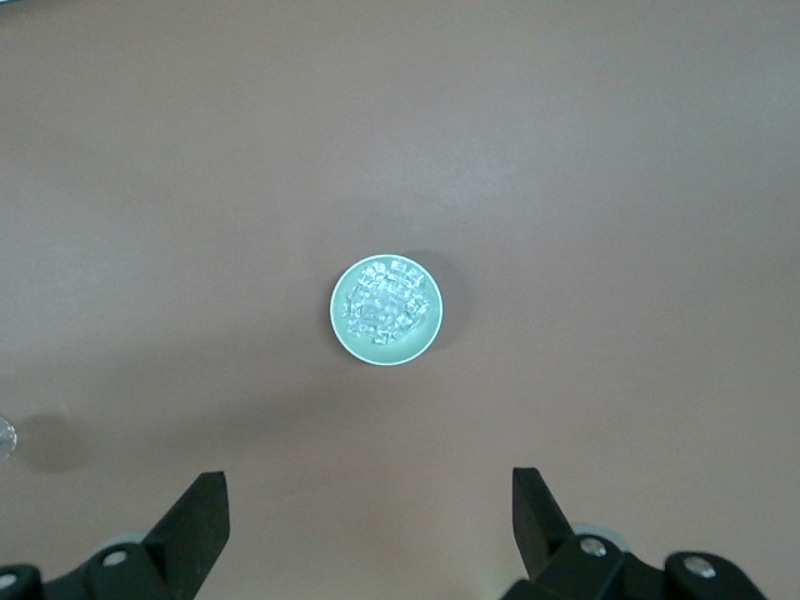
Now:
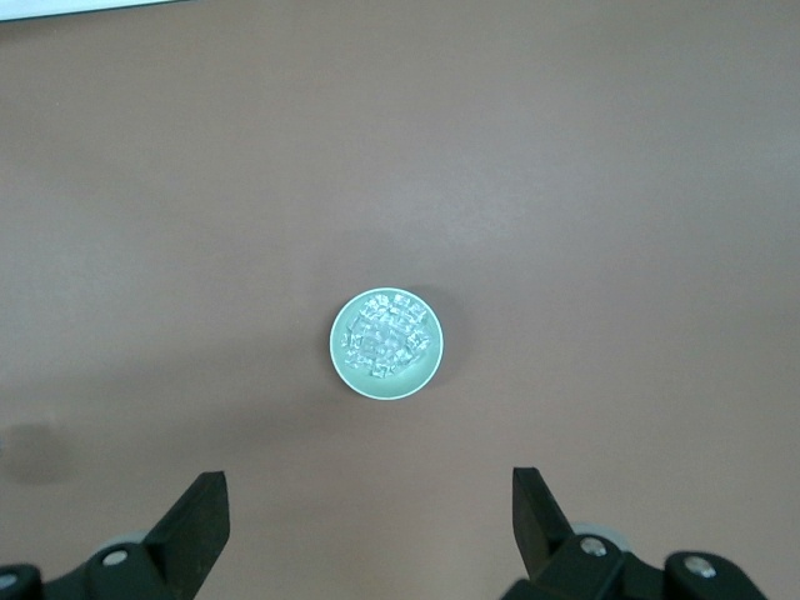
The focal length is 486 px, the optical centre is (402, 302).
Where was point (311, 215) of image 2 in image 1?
[302, 188]
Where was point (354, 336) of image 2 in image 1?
[354, 305]
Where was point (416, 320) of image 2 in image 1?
[414, 285]
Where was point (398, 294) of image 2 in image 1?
[394, 260]
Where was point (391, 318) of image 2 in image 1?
[390, 284]
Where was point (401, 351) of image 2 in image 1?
[402, 317]
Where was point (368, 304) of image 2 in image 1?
[365, 272]
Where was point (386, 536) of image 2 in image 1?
[400, 498]
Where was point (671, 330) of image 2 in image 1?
[668, 278]
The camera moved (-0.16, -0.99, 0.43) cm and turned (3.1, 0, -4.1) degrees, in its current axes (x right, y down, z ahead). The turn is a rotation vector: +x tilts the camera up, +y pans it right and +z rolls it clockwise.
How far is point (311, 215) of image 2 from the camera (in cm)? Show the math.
Match in image 1: (302, 188)
Lens distortion: small
With the camera's turn undone = (302, 188) rotated by (-3.1, 0, 4.1) degrees = (311, 209)
Disparity in y = 209 - 215 = -6 px, too small to triangulate
Depth ≈ 61.0 cm
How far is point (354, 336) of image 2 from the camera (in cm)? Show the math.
Match in image 1: (354, 305)
Lens distortion: small
With the camera's turn undone = (354, 305) rotated by (-3.1, 0, 4.1) degrees = (353, 328)
Disparity in y = 328 - 336 = -8 px, too small to triangulate
Depth ≈ 59.6 cm
